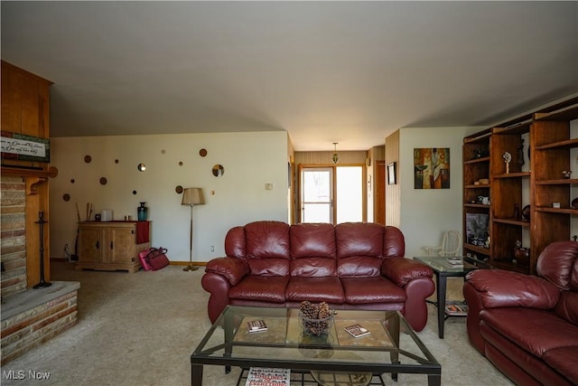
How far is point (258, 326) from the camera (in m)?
1.884
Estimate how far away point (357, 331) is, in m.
1.804
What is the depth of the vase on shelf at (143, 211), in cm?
505.1
